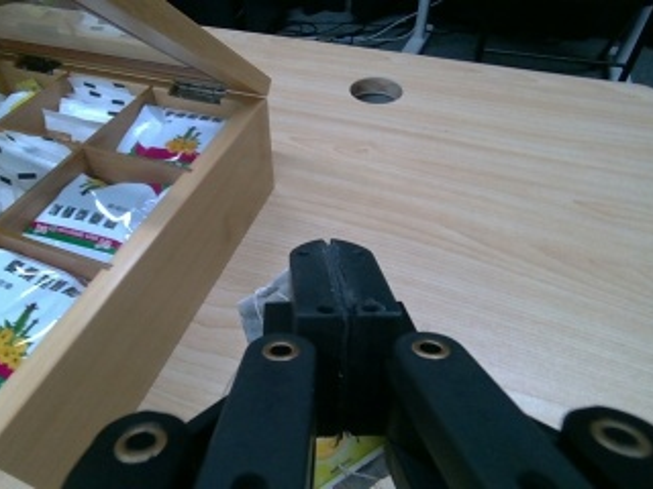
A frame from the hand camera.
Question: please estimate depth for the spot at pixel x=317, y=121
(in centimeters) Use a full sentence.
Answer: Relative to the camera, the spot at pixel x=317, y=121 sits at a depth of 39.2 centimeters.

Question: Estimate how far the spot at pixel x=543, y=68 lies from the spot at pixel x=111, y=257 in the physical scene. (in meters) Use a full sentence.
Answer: Measured in 3D, the distance from the spot at pixel x=111, y=257 to the spot at pixel x=543, y=68 is 2.026 meters.

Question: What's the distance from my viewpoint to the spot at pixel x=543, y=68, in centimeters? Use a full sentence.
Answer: The depth of the spot at pixel x=543, y=68 is 183.5 centimeters.

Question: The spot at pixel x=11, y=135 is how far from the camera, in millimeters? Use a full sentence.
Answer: From the lens, the spot at pixel x=11, y=135 is about 242 millimeters away.

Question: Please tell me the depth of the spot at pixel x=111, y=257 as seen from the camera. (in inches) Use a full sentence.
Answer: The spot at pixel x=111, y=257 appears at a camera distance of 7.9 inches.

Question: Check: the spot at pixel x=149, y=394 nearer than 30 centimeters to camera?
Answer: Yes

